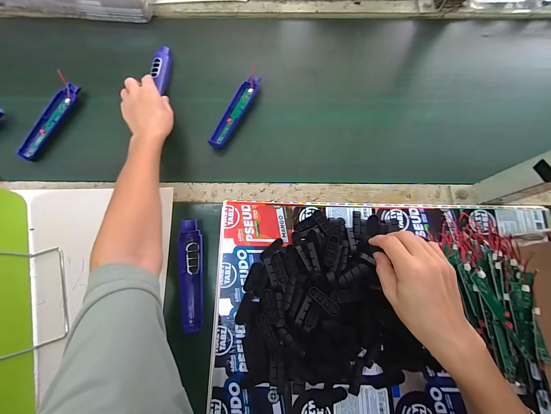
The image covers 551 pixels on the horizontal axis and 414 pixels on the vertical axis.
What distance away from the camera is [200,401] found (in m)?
0.367

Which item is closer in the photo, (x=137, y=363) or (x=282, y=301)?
(x=137, y=363)

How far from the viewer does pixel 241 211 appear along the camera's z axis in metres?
0.427

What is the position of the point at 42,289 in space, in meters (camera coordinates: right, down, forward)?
(-0.386, 0.136, 0.413)

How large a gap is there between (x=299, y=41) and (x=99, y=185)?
19.78 inches

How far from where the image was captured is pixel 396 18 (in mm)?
571

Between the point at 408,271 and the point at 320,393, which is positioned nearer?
the point at 408,271

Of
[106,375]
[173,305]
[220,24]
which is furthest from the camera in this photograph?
[220,24]

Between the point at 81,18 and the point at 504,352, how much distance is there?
1006 millimetres

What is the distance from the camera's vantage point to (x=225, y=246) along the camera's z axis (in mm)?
416

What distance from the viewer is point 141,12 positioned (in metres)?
0.542

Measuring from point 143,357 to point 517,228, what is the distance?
1.906 feet

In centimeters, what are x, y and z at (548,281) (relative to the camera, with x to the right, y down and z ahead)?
(55.5, 15.2, 50.6)

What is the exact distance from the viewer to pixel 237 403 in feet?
1.173

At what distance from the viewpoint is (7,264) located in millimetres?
375

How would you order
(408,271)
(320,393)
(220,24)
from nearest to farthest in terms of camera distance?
1. (408,271)
2. (320,393)
3. (220,24)

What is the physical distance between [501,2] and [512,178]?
0.470 metres

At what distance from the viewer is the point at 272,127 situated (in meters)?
0.503

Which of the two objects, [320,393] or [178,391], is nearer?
[178,391]

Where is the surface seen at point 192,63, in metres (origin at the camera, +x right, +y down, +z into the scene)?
(-0.177, -0.307, 0.533)

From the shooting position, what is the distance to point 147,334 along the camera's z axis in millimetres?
253

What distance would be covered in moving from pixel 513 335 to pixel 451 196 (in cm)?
22.1

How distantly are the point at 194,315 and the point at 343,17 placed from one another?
68.5cm
